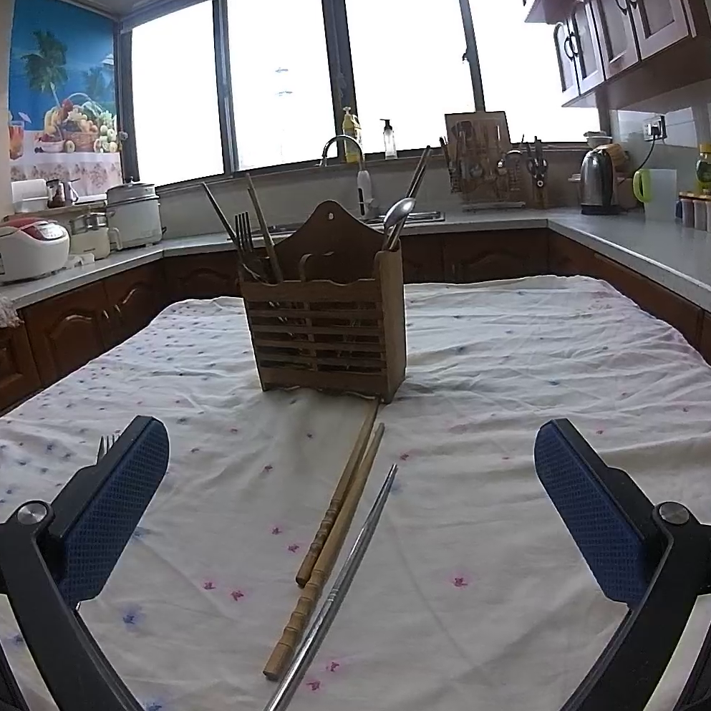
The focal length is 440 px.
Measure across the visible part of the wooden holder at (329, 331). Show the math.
Actual span: about 18.8 cm
Edge pixels: (317, 206), (326, 390)
Apparent span = sqrt((326 - 317)^2 + (390 - 206)^2) = 184 px
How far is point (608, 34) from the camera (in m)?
1.069
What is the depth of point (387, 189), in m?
1.958
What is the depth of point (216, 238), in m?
1.802
